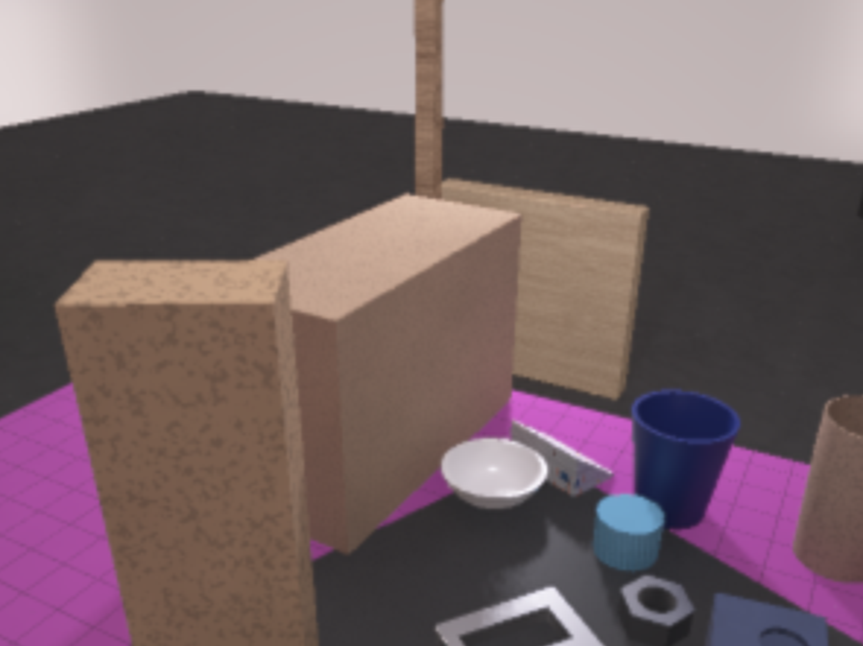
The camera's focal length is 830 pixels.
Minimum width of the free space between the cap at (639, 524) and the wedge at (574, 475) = 0.046 m
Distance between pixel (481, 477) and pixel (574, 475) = 0.073 m
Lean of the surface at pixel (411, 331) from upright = 0°
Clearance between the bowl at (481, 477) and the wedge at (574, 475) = 0.007 m
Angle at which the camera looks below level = 24°
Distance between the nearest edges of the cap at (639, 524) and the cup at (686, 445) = 0.012 m
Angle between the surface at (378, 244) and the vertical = 90°
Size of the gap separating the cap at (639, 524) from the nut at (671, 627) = 0.028 m
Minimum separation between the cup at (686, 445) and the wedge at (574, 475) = 0.028 m
